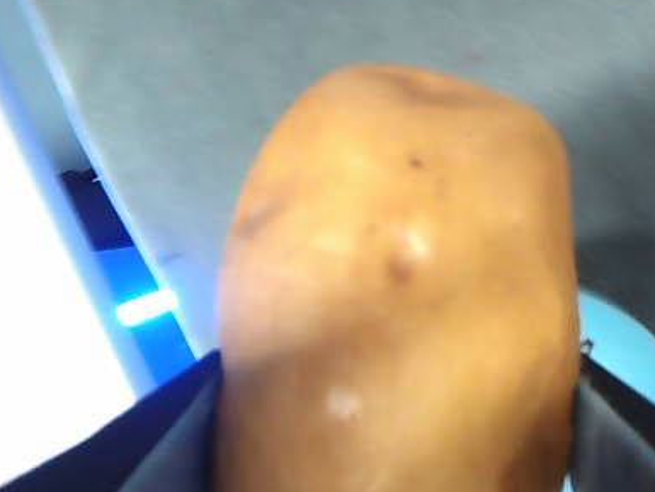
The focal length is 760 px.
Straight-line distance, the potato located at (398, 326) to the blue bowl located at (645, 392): 0.05 m.
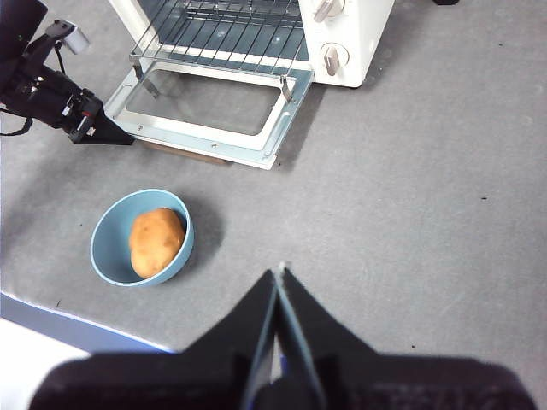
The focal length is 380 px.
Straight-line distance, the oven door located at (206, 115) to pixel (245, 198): 0.17 m.
